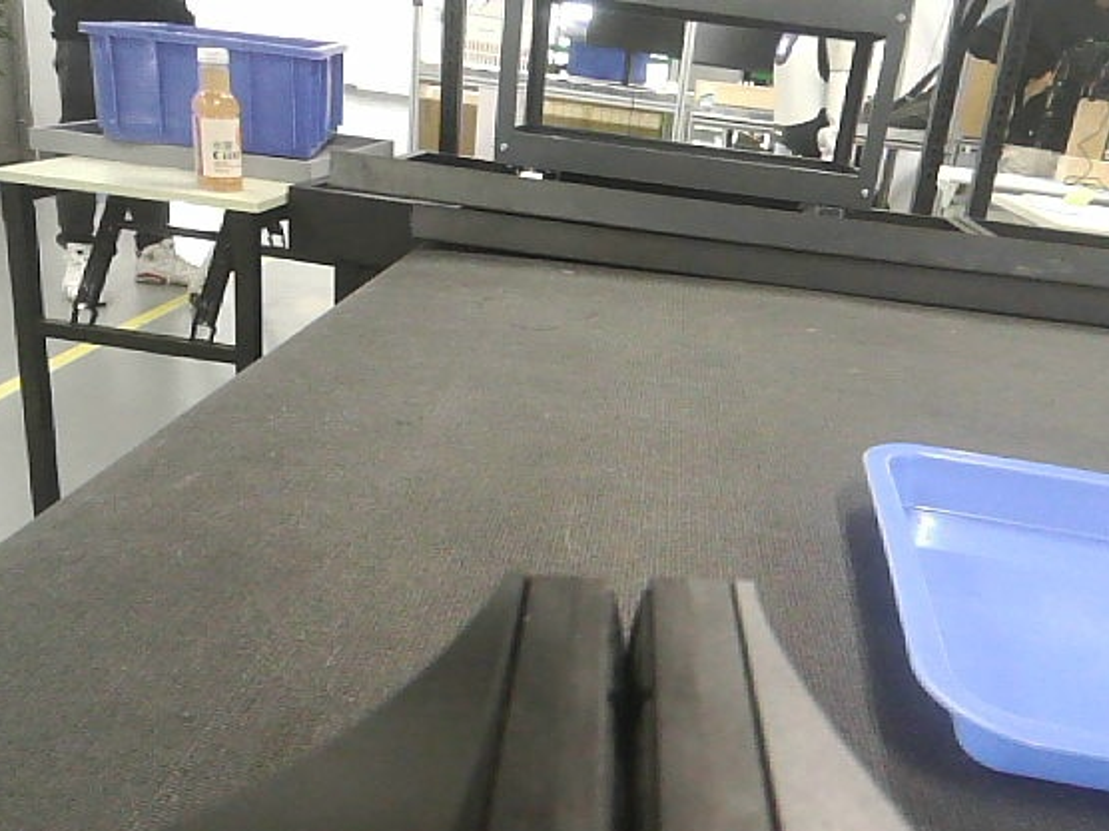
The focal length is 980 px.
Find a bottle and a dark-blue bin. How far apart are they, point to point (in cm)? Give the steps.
Bottle: pixel (220, 130), depth ≈ 131.9 cm
Dark-blue bin: pixel (292, 92), depth ≈ 145.3 cm
Offset in the image plane ≈ 11.0 cm
Depth offset = 145.3 - 131.9 = 13.4 cm
Distance = √(offset in the image plane² + depth offset²) = √(11.0² + 13.4²) = 17.3 cm
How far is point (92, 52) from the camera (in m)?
1.439
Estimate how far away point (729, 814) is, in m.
0.077
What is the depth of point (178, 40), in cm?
140.1
